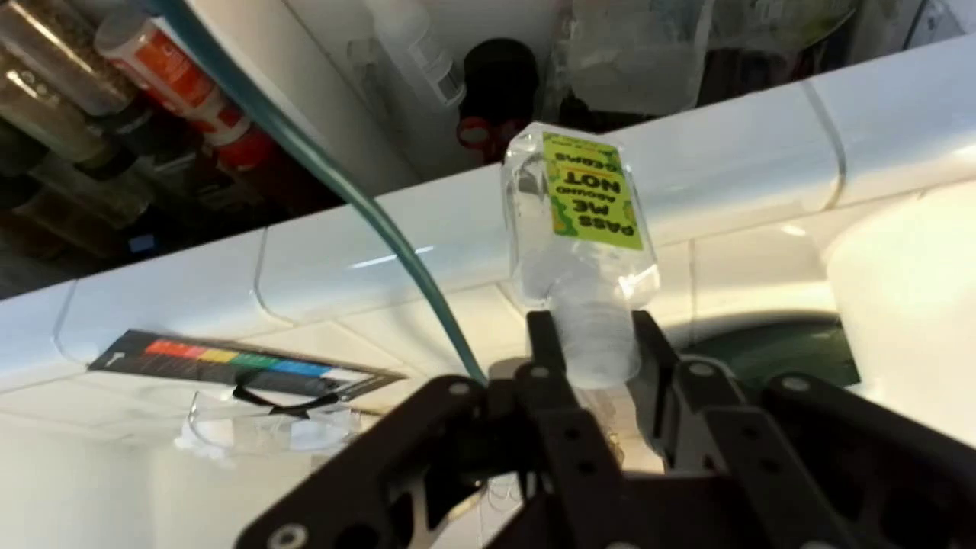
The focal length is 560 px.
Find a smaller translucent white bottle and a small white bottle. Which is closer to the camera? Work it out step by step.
Smaller translucent white bottle: pixel (584, 261), depth: about 17.3 cm
Small white bottle: pixel (418, 54), depth: about 36.6 cm
Compare the depths: 17.3 < 36.6
Closer: smaller translucent white bottle
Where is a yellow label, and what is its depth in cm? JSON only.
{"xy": [591, 199], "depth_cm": 18.6}
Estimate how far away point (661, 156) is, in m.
0.29
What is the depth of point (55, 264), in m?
0.51
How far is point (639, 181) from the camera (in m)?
0.29
